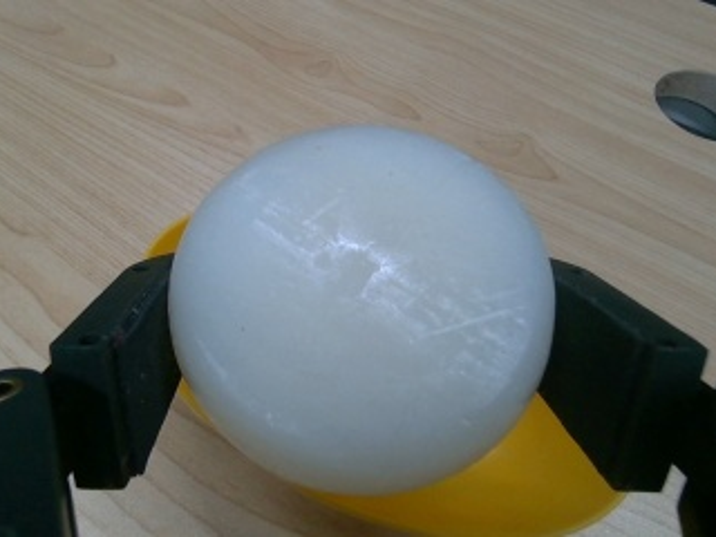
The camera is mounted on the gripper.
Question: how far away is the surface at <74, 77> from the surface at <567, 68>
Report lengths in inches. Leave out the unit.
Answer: 9.9

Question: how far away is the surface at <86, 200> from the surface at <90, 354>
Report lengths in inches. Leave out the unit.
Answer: 6.3

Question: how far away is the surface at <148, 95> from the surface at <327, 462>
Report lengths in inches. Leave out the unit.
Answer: 8.6

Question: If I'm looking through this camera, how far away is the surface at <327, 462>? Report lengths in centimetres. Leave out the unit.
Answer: 6.8

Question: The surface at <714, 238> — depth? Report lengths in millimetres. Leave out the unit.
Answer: 218

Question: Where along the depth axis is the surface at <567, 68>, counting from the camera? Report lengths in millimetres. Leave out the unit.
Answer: 264

